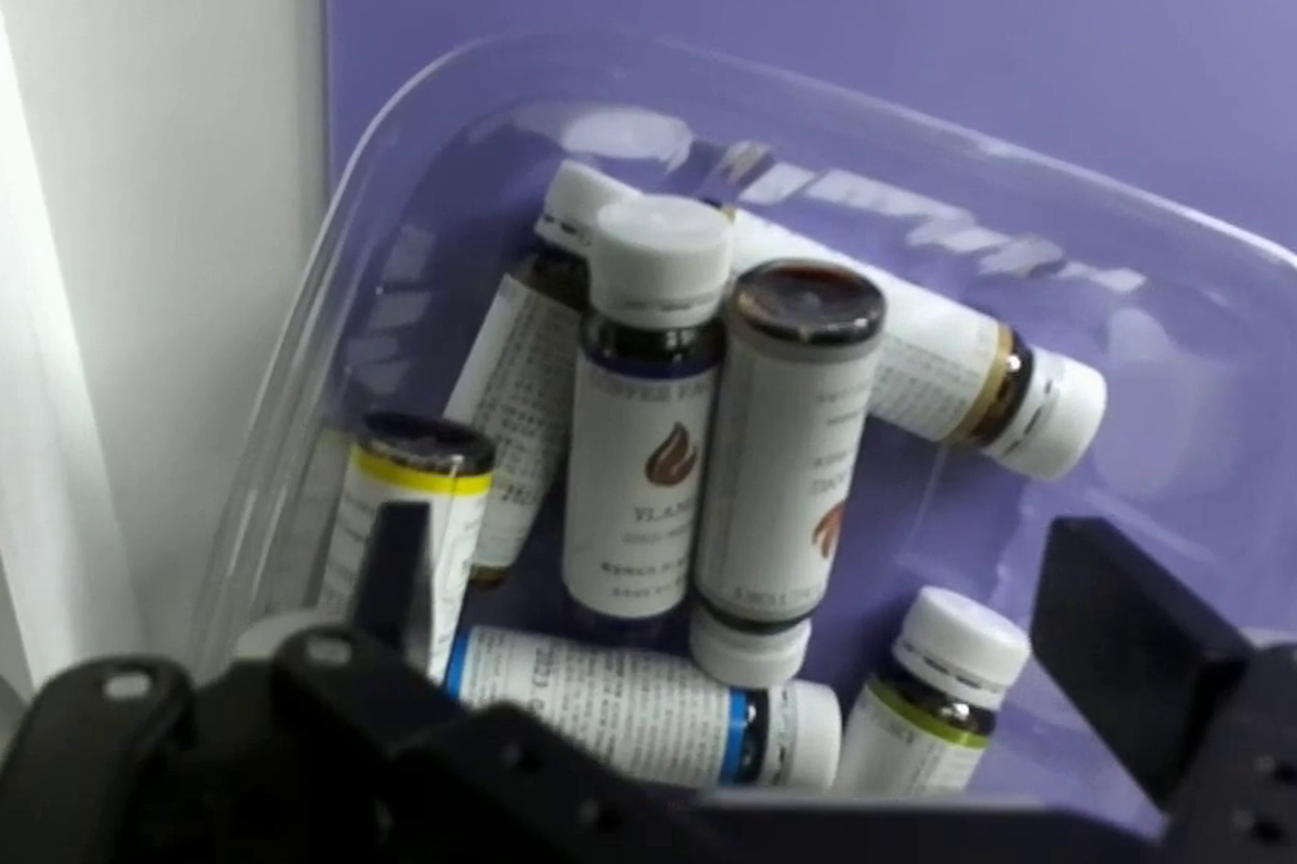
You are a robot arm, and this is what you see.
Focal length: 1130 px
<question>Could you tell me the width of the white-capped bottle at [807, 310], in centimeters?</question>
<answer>2.3 cm.</answer>
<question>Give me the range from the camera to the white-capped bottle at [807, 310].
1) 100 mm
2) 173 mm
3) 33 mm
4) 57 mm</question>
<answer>2</answer>
